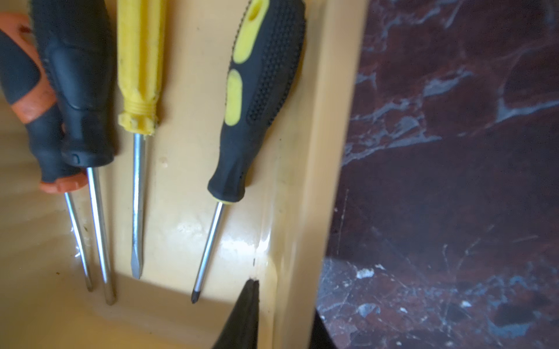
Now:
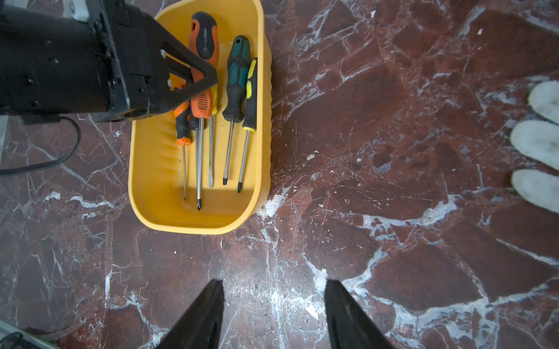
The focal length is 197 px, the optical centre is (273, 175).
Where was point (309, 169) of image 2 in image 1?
[357, 295]
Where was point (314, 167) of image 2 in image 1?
[369, 294]
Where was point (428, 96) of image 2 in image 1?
out of view
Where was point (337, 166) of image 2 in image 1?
[416, 303]
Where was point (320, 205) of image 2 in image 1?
out of view
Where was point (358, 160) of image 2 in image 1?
[465, 304]
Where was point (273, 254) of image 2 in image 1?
out of view
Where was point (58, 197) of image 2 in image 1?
out of view
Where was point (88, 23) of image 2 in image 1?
out of view
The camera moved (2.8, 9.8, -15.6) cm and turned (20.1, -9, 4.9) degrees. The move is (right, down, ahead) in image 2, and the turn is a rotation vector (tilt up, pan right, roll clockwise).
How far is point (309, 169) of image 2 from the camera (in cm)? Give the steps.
Same point in image 1: (357, 295)
Lens distortion: small, but non-square pixels can throw off triangulation
Estimated depth ≈ 23.0 cm
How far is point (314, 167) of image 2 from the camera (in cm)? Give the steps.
Same point in image 1: (369, 294)
Lens distortion: small, but non-square pixels can throw off triangulation
Estimated depth ≈ 22.9 cm
